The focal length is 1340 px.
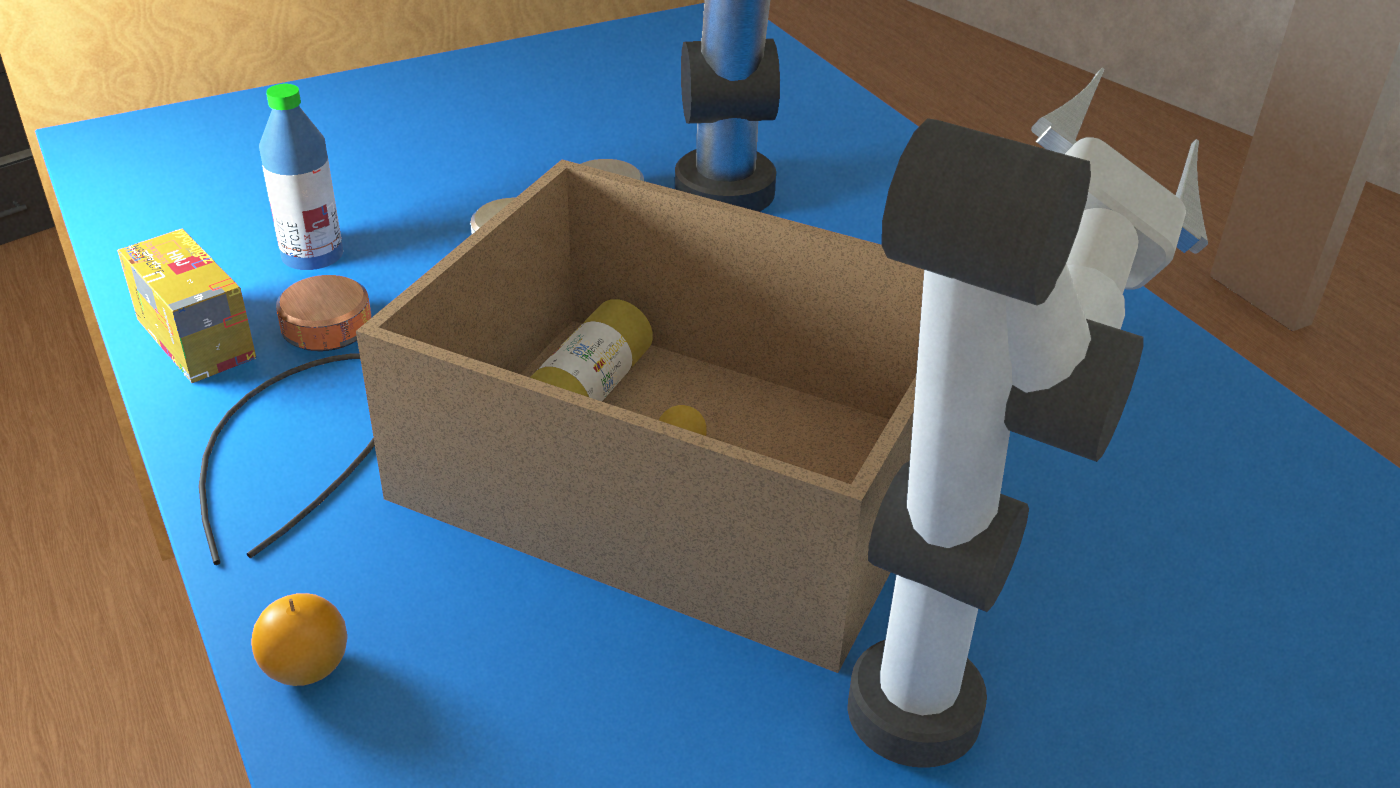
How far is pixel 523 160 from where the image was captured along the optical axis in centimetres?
155.2

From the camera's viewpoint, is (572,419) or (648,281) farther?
(648,281)

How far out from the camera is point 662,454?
3.019 feet

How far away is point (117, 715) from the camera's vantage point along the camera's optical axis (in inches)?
70.78

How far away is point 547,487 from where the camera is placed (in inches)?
39.19

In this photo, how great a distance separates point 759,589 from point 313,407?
0.47 meters

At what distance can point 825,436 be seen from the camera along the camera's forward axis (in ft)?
3.84

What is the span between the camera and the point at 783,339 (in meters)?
1.19

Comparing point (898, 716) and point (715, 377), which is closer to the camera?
point (898, 716)

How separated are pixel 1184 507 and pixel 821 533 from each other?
0.39 metres

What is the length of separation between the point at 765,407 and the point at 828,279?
13.7 centimetres

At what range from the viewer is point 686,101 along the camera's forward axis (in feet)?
4.64

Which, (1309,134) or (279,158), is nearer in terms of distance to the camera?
(279,158)

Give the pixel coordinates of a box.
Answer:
(188, 304)

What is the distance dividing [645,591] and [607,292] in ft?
1.14

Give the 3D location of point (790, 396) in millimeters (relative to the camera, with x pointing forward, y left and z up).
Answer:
(1213, -82, -2)

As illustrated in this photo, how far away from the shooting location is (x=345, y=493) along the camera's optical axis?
1.10 metres

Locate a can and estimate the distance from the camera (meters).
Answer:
(323, 312), 1.243 meters

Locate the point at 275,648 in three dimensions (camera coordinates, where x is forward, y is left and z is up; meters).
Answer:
(0.909, 0.289, -0.173)
